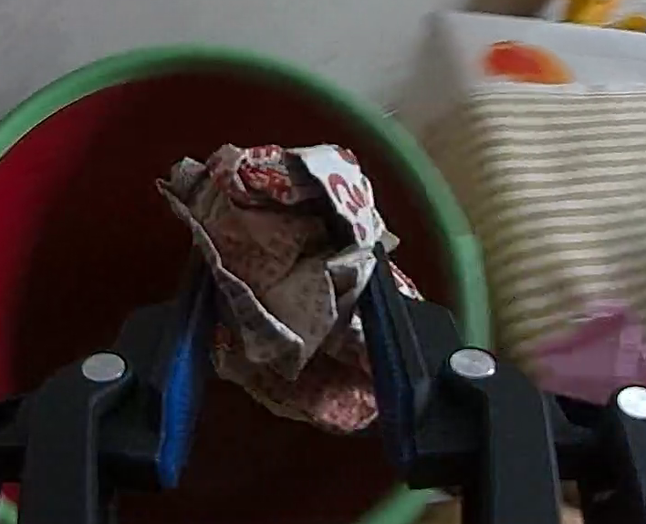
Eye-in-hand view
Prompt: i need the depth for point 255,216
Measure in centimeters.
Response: About 10.2cm.

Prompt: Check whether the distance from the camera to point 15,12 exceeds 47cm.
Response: No.

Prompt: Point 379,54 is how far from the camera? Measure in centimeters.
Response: About 63.8cm.

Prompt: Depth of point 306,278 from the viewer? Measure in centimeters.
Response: About 9.9cm.

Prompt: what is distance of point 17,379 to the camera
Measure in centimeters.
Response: About 29.0cm.

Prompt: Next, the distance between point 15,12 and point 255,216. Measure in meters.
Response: About 0.355m.

